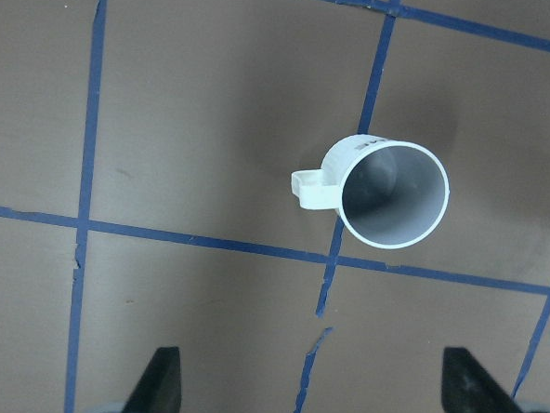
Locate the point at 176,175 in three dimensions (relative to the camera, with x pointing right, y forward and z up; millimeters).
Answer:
(-91, 400, 29)

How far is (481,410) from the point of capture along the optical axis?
4.65 inches

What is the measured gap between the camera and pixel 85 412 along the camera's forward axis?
17.98 inches

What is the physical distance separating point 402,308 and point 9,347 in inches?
15.84

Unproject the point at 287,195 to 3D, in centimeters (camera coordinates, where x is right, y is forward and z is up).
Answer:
(1.2, 41.3, 1.0)

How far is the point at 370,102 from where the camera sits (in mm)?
395

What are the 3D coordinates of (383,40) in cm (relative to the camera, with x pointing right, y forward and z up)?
(9.7, 38.1, 14.8)

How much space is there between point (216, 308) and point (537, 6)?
414 mm

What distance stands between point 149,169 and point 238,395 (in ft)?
0.848

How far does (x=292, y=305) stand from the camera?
1.451 ft

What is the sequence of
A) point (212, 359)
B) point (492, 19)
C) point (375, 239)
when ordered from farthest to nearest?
point (212, 359) → point (492, 19) → point (375, 239)

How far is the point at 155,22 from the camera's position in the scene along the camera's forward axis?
36.5cm

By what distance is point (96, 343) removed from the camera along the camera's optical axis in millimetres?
437

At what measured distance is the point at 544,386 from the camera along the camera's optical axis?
1.612 feet

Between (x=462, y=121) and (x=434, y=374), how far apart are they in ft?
0.903

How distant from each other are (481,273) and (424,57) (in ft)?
0.752

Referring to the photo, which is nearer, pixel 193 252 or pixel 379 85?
pixel 379 85

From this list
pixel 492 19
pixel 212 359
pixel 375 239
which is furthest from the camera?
pixel 212 359

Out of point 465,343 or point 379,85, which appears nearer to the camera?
point 379,85

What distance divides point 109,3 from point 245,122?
150mm

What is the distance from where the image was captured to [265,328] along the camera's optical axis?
0.447 meters

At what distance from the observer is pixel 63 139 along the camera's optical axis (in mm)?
384
